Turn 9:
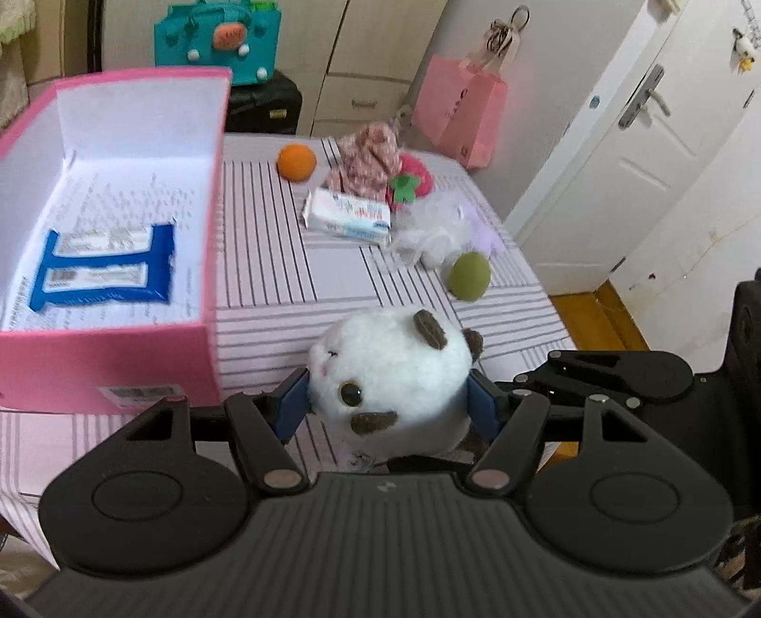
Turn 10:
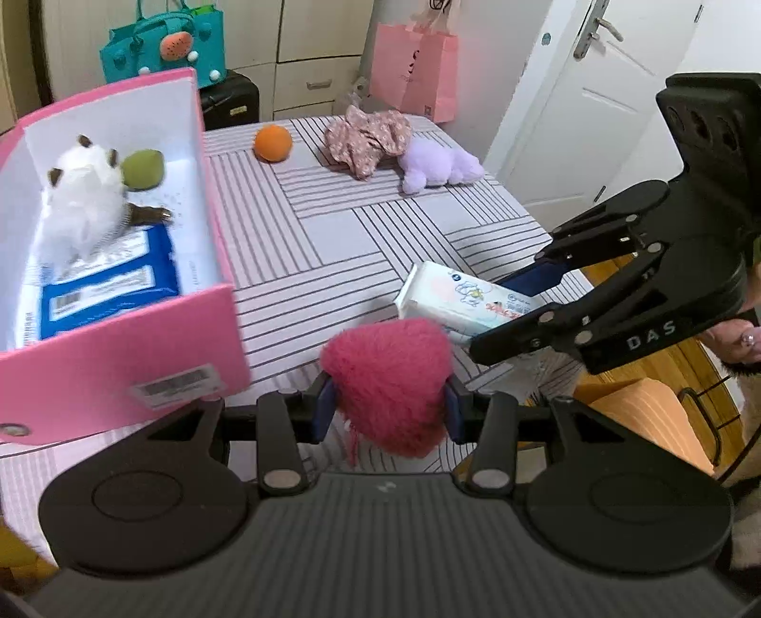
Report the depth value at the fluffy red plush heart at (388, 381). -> 136 millimeters
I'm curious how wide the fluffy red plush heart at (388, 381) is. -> 43 millimeters
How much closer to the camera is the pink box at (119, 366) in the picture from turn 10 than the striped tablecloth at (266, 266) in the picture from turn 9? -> 162 millimeters
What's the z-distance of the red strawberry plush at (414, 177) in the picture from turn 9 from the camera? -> 358 millimeters
